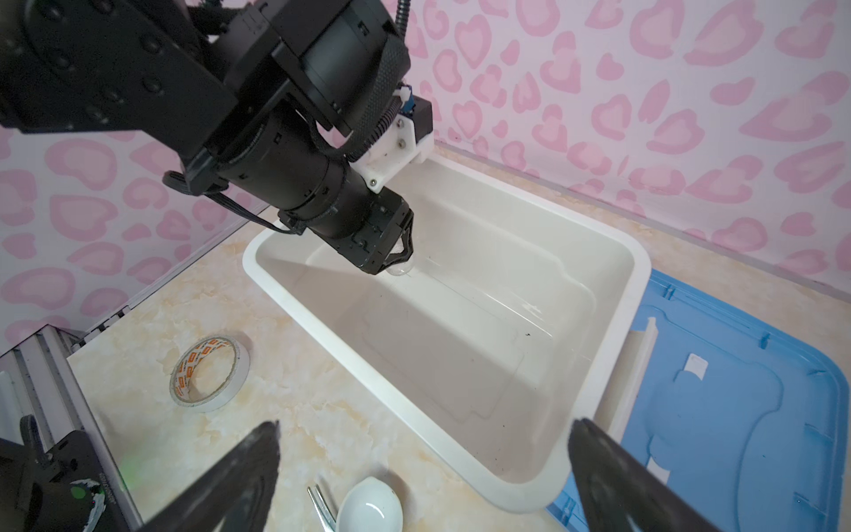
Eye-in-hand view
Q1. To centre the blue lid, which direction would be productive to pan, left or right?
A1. Right.

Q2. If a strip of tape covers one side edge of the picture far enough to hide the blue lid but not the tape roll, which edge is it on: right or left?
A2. Right.

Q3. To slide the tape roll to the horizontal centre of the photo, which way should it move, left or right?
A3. Right.

